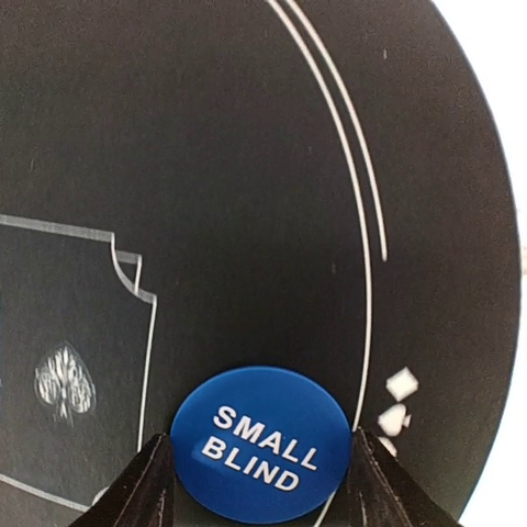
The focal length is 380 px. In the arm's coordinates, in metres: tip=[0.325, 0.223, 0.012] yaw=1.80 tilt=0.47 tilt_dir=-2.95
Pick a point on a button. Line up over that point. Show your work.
Button: pixel (262, 438)
Going straight down, the gripper lands at: (262, 452)
Offset right in the image ~ 0.001 m
Offset up in the image ~ 0.007 m
Image right, in the arm's axes = (cos(yaw), sin(yaw)) = (cos(1.80), sin(1.80)) = (-0.227, 0.974)
Image up, in the arm's axes = (-sin(yaw), cos(yaw)) = (-0.974, -0.227)
Move = offset right * image right + offset up * image up = 0.001 * (-0.227, 0.974) + 0.007 * (-0.974, -0.227) = (-0.007, -0.001) m
Target = tip + move = (0.325, 0.223) + (-0.007, -0.001) = (0.318, 0.222) m
Length of the move = sqrt((-0.007)**2 + (-0.001)**2) = 0.007 m
Lined up to begin with (within 0.02 m)? 0.007 < 0.02, so yes
